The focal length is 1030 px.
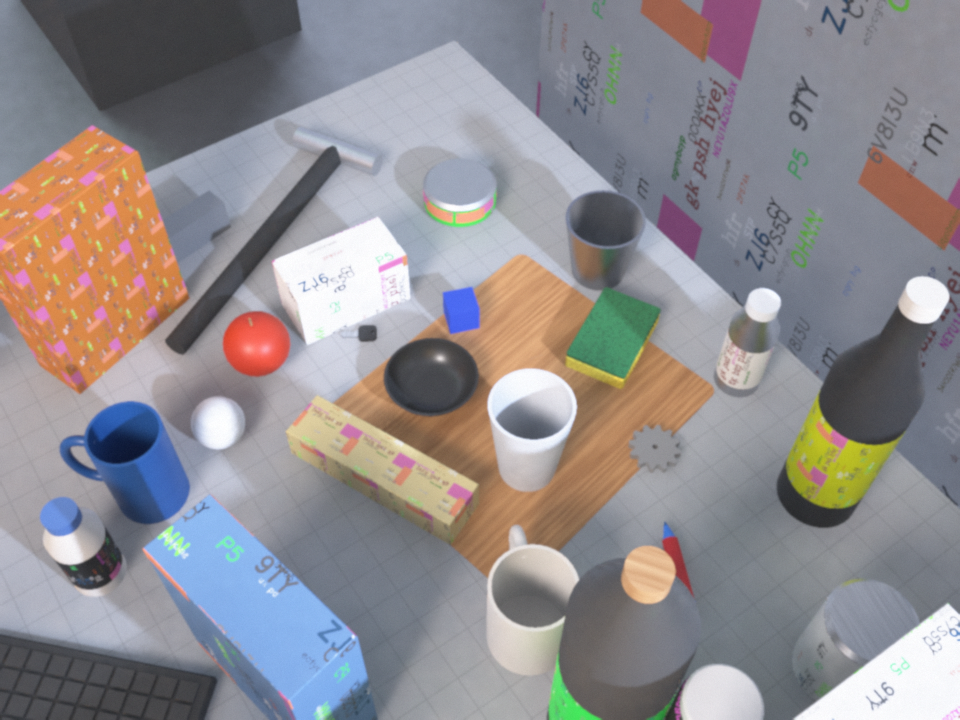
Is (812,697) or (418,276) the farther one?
(418,276)

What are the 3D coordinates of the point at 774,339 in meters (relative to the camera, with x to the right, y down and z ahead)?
(0.282, -0.020, 0.989)

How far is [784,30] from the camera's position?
110.2cm

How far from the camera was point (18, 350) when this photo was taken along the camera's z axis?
1.09 meters

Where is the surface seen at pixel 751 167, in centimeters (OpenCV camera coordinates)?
(32.9, -23.3, 125.3)

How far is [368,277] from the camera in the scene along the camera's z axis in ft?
3.50

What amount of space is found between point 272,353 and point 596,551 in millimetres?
372

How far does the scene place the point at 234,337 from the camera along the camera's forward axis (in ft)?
3.37

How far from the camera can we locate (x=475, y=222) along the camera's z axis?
118.8cm

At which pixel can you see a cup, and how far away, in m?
[602,228], 1.147 m

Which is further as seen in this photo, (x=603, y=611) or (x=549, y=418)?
(x=549, y=418)

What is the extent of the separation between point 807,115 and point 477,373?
0.47 metres

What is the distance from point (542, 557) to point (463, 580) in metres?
0.11

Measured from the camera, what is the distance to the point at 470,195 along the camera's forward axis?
1.18m

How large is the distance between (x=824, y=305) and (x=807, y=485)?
0.40 meters

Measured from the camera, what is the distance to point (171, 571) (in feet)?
2.41

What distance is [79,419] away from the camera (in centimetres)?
103.9

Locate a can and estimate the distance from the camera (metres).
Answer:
[459,192], 1.179 metres

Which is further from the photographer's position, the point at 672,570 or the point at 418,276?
the point at 418,276
